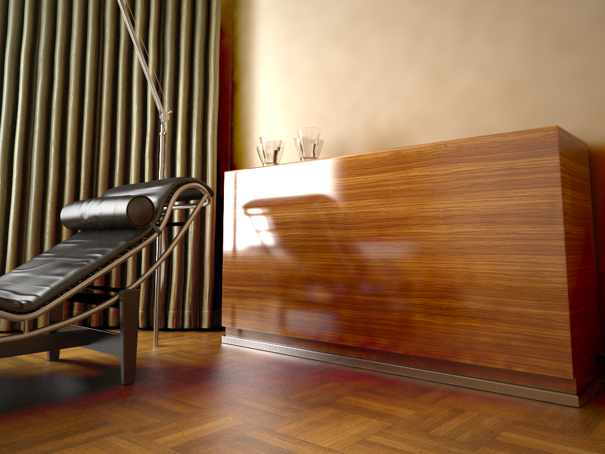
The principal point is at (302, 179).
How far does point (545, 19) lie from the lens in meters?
2.22

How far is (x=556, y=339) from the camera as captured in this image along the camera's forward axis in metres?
1.67

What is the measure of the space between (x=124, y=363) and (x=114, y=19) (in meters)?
2.28

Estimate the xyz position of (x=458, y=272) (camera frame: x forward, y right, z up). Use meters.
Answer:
(1.91, 0.57, -0.34)

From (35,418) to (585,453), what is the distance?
4.90ft

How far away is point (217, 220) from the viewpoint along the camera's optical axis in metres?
3.41

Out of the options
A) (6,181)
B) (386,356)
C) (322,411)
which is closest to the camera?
(322,411)

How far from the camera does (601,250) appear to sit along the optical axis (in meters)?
2.00

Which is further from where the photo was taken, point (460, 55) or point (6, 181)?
point (6, 181)

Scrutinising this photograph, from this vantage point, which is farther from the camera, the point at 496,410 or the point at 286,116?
the point at 286,116

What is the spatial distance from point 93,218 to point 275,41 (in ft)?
5.51

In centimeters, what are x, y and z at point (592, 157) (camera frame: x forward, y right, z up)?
(205, 114, 9)

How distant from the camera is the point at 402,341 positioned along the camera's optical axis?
2.03 metres

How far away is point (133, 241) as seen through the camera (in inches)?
79.1

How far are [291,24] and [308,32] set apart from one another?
16cm

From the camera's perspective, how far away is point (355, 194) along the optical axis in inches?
88.1

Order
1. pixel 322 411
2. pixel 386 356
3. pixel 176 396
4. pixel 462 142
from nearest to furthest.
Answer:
pixel 322 411
pixel 176 396
pixel 462 142
pixel 386 356

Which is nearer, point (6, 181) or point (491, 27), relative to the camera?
point (491, 27)

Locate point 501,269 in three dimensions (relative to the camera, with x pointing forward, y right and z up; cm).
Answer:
(181, 69, -31)

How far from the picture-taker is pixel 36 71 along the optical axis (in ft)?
10.7

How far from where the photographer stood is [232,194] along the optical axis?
2753mm

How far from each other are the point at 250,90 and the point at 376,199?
5.06 feet

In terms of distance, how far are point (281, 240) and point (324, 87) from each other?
98 centimetres
